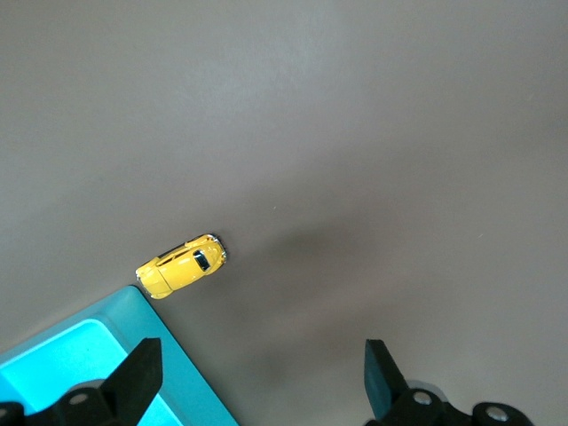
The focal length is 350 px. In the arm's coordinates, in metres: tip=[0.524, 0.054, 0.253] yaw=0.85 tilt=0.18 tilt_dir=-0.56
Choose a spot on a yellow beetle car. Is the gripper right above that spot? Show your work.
Yellow beetle car: pixel (200, 256)
Spot straight below the gripper: (271, 210)
Gap right in the picture ≈ -0.083 m
Gap up in the picture ≈ -0.045 m
Picture right, in the arm's axes = (cos(yaw), sin(yaw)) = (cos(0.85), sin(0.85)) = (0.660, 0.751)
Picture up, in the arm's axes = (-sin(yaw), cos(yaw)) = (-0.751, 0.660)
Move = gap right × picture right + gap up × picture up = -0.083 × (0.660, 0.751) + (-0.045) × (-0.751, 0.660) = (-0.021, -0.092) m
Target = tip + move = (0.524, 0.054) + (-0.021, -0.092) = (0.503, -0.038) m
Distance to move = √((-0.021)² + (-0.092)²) = 0.094 m
Lined up (within 0.02 m)? 0.094 ≥ 0.02, so no
